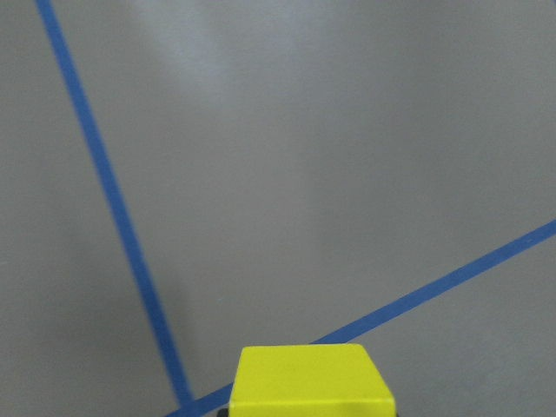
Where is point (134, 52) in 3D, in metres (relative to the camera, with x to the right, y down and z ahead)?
(-0.103, -0.113, 0.289)

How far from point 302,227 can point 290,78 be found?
11.2 cm

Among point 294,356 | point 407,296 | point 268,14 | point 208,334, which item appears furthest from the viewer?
point 268,14

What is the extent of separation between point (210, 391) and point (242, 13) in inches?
10.62

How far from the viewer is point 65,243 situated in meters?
0.260

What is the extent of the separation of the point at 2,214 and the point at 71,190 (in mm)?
44

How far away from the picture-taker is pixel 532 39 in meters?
0.337

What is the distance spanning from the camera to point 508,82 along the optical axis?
326mm

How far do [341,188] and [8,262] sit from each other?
0.738 feet

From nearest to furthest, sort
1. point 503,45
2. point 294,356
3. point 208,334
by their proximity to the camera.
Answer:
point 294,356 < point 208,334 < point 503,45

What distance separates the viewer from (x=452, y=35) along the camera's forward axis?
1.073 ft

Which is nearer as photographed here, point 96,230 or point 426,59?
point 96,230

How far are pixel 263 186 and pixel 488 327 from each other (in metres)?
0.189

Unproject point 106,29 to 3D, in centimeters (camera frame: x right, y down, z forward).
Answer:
(-12.4, -13.1, 29.0)

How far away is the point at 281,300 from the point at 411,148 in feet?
0.488

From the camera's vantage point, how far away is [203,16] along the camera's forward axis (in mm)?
302

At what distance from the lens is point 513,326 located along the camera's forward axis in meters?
0.290

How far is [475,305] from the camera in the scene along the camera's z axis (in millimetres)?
289

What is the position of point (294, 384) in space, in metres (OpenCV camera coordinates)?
(0.006, 0.058, 0.135)

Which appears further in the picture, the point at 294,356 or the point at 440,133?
the point at 440,133

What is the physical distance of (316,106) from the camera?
0.985 ft

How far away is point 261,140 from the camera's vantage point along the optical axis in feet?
0.951
